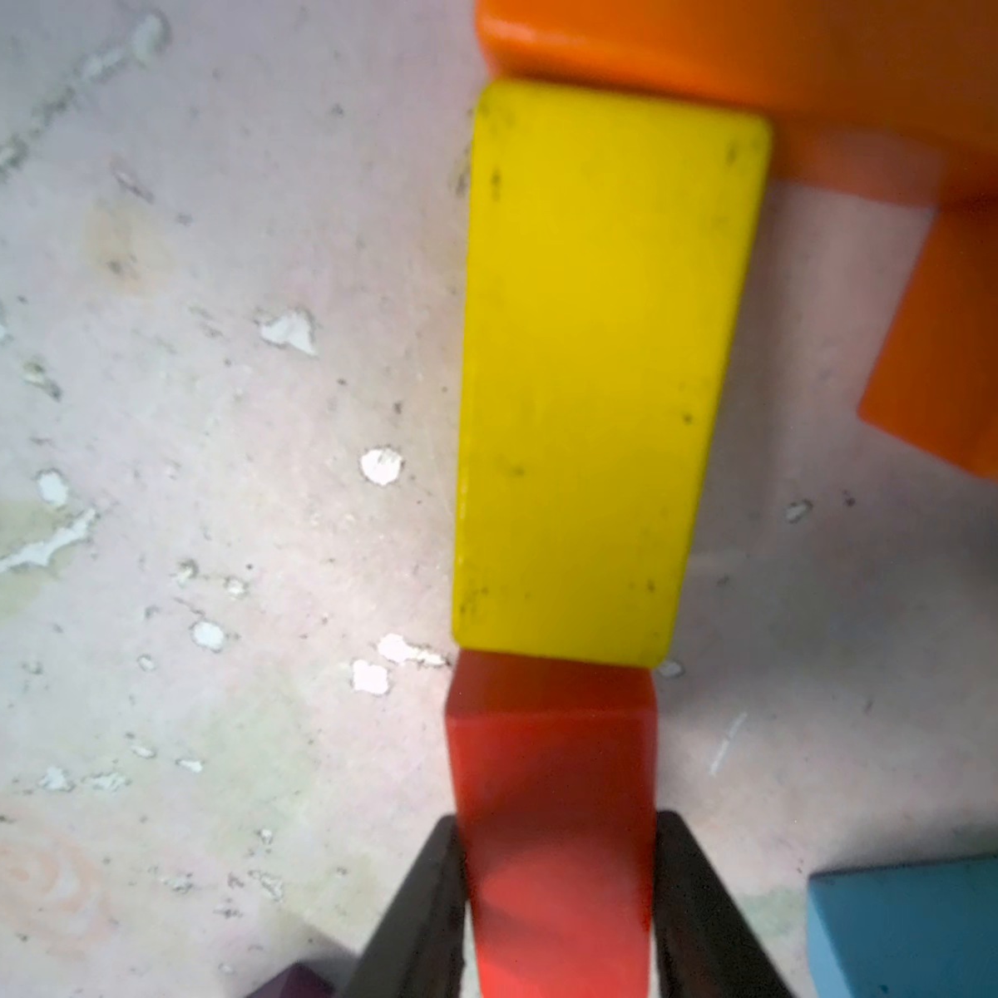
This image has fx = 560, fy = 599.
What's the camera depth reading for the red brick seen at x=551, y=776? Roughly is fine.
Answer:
0.08m
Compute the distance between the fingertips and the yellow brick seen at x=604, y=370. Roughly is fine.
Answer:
0.07m
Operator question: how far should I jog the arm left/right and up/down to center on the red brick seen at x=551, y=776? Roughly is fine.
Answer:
0.00m right; 0.02m up
